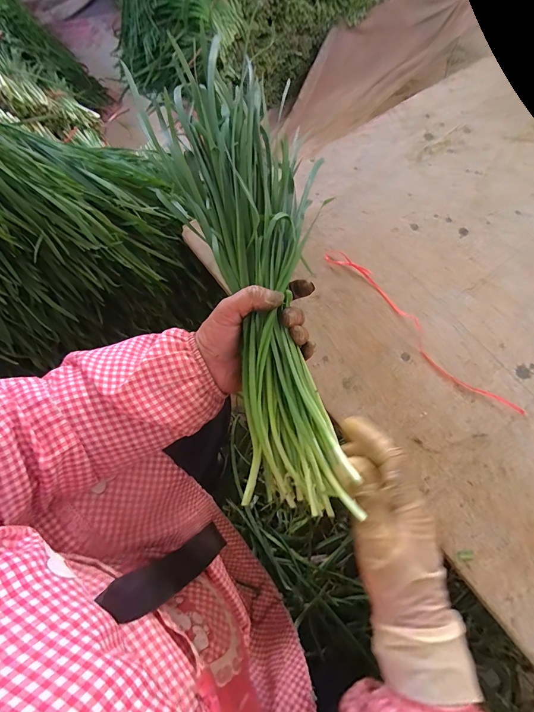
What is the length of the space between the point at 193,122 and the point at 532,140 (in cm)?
53.4

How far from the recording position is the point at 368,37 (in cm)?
100.4

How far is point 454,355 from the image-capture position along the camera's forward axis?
1.380ft

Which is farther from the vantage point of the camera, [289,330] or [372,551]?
[289,330]

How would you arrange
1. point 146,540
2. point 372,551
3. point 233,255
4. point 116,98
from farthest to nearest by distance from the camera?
point 116,98, point 146,540, point 233,255, point 372,551

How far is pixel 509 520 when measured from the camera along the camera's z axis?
36.3 centimetres

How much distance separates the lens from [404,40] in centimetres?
106.8

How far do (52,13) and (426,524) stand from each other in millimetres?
1700

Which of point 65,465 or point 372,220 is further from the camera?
point 372,220

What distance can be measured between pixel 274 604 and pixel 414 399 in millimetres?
328

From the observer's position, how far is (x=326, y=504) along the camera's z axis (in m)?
0.265

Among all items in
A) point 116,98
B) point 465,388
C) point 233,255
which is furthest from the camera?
point 116,98

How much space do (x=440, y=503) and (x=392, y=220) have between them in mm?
369

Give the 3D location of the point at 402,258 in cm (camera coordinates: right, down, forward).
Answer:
(18.3, -13.1, 46.7)

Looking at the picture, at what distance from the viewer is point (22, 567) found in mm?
182

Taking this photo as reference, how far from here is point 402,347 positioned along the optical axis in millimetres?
425

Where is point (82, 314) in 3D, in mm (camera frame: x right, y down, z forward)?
(-302, -69, 567)

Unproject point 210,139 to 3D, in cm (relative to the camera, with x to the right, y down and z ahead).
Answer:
(-5.2, -20.1, 32.2)

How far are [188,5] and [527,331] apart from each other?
1078mm

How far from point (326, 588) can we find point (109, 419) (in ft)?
1.432

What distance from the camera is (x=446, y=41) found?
114.5 cm

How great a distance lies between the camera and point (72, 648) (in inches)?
6.29
